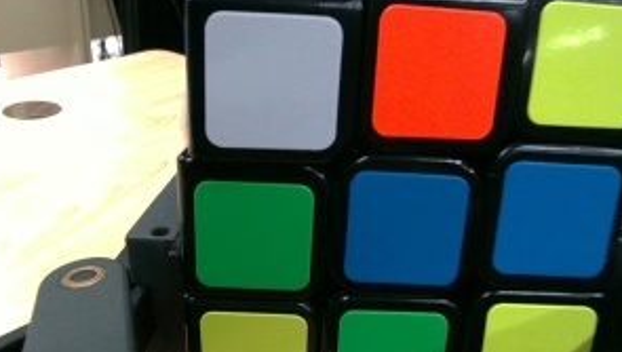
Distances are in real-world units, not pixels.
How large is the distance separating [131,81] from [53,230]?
287mm

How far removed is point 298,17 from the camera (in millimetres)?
60

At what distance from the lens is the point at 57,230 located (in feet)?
0.930

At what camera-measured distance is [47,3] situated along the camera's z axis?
5.248 feet

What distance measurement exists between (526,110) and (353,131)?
25mm

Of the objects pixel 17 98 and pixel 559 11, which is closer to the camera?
pixel 559 11

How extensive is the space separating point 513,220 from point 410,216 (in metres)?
0.015

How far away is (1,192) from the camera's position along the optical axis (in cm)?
31.0

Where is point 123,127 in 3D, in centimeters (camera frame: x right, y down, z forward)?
(-17.1, -4.4, 42.0)

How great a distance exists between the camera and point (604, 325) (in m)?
0.072

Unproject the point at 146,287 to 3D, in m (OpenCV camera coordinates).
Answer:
(-0.027, 0.019, 0.076)

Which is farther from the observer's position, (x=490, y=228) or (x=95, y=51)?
(x=95, y=51)

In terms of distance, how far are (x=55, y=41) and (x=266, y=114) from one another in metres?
1.927

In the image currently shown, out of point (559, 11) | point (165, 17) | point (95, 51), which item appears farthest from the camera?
point (95, 51)

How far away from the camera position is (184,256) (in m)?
0.072

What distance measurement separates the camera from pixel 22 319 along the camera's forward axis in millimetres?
222

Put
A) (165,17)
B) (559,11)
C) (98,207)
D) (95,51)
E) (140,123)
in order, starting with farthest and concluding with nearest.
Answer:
1. (95,51)
2. (165,17)
3. (140,123)
4. (98,207)
5. (559,11)

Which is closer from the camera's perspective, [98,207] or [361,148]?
[361,148]

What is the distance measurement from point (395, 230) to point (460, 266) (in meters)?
0.012

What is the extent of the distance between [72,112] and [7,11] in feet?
4.586

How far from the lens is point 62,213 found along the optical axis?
298mm

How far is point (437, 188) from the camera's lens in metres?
0.067

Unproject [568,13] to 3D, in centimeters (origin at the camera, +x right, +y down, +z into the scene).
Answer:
(3.4, -2.2, 6.1)
